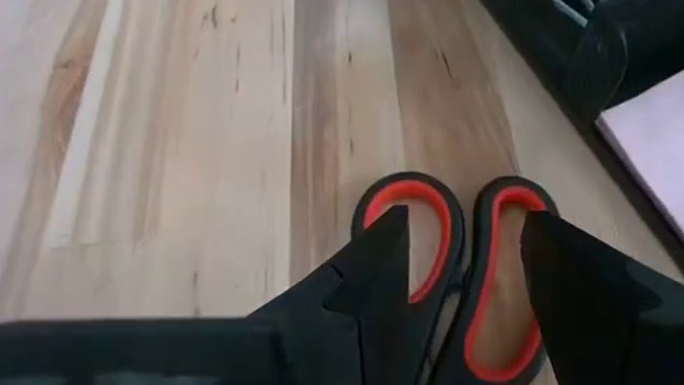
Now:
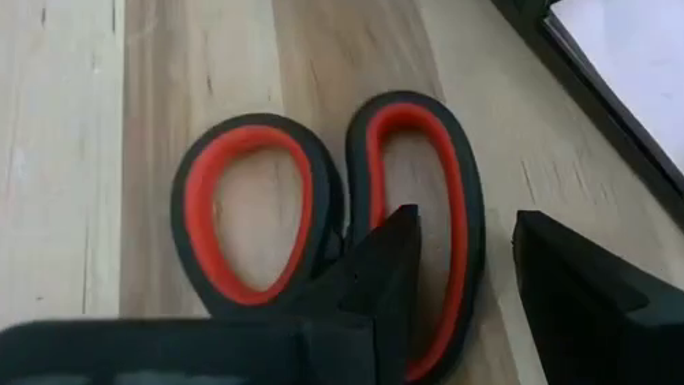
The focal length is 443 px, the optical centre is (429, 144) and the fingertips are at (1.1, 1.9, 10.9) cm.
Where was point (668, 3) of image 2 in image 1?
out of view
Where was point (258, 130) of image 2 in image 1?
[413, 185]
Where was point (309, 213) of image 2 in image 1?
[446, 251]
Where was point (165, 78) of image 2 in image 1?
[321, 138]
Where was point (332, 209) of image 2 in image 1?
[460, 251]
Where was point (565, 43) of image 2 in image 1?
[611, 140]
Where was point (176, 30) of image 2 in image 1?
[329, 104]
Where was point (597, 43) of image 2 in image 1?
[635, 142]
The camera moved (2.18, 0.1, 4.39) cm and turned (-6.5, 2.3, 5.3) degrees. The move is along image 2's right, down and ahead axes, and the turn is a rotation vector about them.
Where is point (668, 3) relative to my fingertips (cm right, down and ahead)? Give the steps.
Match in image 1: out of view, so can't triangulate
Depth ≈ 11.4 cm
Right of the camera = (x − centre x) × depth ÷ focal length = (668 − 429) × 11.4 ÷ 443 = 6.2 cm
Down from the camera = (y − centre y) × depth ÷ focal length = (3 − 144) × 11.4 ÷ 443 = -3.6 cm
Offset = (right, down, depth) − fingertips = (6.2, -3.6, 11.4) − (1.1, 1.9, 10.9) = (5.1, -5.5, 0.5) cm
If I closed now, would that point be between the fingertips? no
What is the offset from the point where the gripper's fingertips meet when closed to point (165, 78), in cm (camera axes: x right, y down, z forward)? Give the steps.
Match in image 1: (321, 138)
Lens distortion: small
With the camera's turn undone = (321, 138) rotated by (6.5, -2.3, -5.3) degrees = (299, 98)
Disparity in x = 299 − 165 = 134 px
Pixels from centre = 299 − 429 = -130 px
Depth = (focal length × move right − pixels from centre × move ahead) ÷ disparity = (443 × 2.18 − (-130) × 4.39) ÷ 134 = (965.74 − (-570.7)) ÷ 134 = 1536.44 ÷ 134 = 11.5 cm
Right of the camera = (x − centre x) × depth ÷ focal length = (165 − 429) × 11.5 ÷ 443 = -6.9 cm
Down from the camera = (y − centre y) × depth ÷ focal length = (78 − 144) × 11.5 ÷ 443 = -1.7 cm
Offset = (right, down, depth) − fingertips = (-6.9, -1.7, 11.5) − (1.1, 1.9, 10.9) = (-8.0, -3.6, 0.6) cm
If I closed now, would that point be between the fingertips? no
